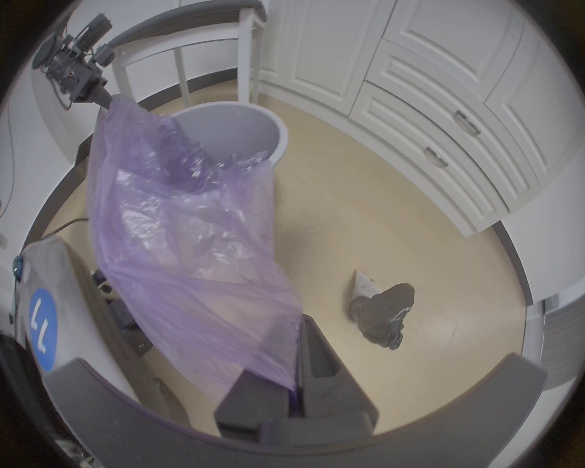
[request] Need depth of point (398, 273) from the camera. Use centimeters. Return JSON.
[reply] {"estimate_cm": 39}
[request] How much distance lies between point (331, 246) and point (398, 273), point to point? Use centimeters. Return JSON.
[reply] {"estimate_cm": 22}
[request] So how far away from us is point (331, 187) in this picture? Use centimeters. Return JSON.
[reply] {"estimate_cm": 48}
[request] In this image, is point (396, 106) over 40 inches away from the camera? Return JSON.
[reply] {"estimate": false}
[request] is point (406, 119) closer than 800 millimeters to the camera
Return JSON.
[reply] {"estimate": true}
